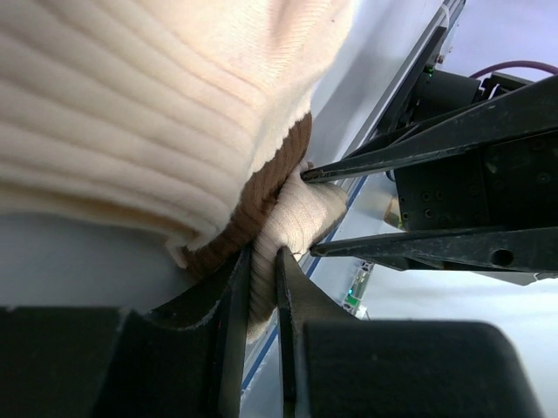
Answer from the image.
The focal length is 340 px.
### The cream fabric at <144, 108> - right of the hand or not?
no

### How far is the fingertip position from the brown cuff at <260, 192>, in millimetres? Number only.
29

